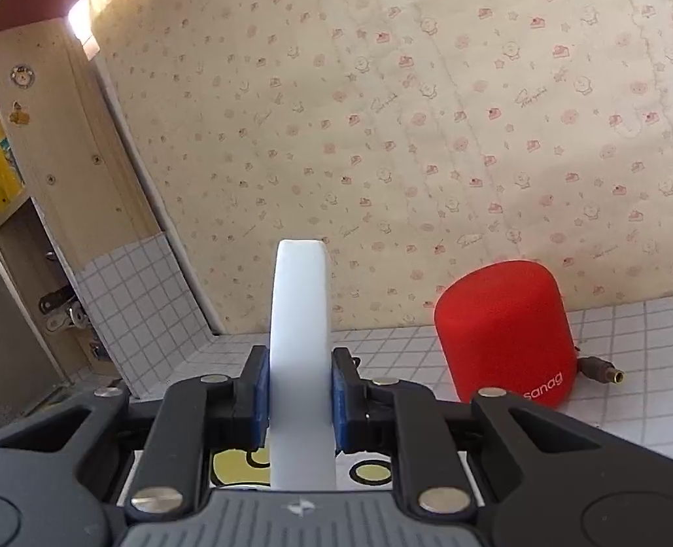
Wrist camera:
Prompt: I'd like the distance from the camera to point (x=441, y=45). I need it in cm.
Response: Roughly 30.6 centimetres.

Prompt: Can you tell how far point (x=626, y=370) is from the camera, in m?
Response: Roughly 0.266 metres.

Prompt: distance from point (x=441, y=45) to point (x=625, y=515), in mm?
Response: Roughly 319 millimetres.

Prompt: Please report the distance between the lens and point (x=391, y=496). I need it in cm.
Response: Roughly 6.1 centimetres.

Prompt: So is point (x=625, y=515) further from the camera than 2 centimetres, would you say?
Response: Yes.

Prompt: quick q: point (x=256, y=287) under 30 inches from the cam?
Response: Yes.

